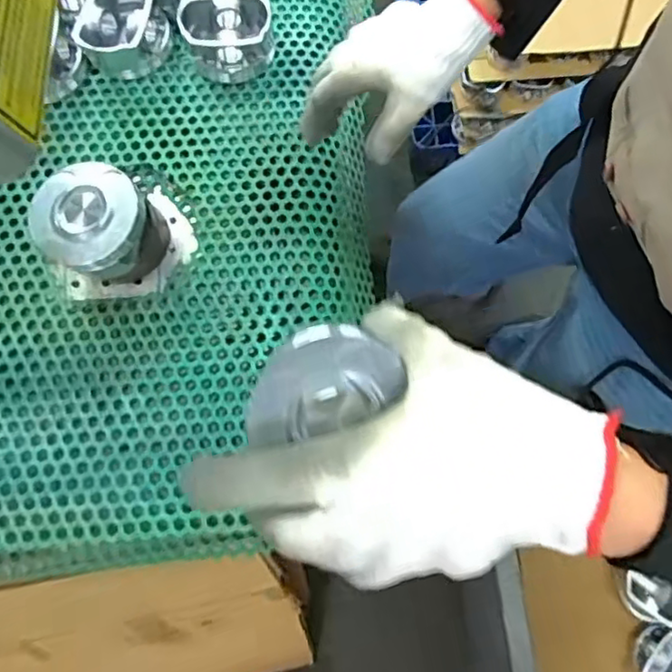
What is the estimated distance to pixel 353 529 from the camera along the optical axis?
265 mm

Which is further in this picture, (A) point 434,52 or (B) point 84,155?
(B) point 84,155

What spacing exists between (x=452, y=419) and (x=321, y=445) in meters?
0.05

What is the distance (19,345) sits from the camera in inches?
20.19

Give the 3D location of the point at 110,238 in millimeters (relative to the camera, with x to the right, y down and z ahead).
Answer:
(-154, -73, 447)

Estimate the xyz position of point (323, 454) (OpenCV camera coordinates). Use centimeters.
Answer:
(-0.3, 4.3, 26.8)

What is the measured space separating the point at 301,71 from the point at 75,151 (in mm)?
201

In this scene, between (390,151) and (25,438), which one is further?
(25,438)

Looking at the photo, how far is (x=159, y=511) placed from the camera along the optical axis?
1.614ft

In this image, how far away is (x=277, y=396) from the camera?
285 millimetres

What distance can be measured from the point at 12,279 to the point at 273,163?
0.728 ft

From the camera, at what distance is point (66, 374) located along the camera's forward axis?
1.667ft

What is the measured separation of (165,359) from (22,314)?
0.386 feet

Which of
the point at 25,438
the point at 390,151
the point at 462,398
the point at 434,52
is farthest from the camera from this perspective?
the point at 25,438

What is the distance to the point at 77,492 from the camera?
497 mm

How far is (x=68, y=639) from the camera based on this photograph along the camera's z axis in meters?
1.02

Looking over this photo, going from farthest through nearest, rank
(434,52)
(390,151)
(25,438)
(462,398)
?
1. (25,438)
2. (390,151)
3. (434,52)
4. (462,398)

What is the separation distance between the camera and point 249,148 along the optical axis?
517 mm

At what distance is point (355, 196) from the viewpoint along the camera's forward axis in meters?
0.55

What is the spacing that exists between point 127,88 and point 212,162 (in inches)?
4.17

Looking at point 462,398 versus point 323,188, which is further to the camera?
point 323,188

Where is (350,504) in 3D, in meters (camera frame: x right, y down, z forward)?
(0.008, 0.060, 0.263)

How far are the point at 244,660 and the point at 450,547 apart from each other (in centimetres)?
92.4
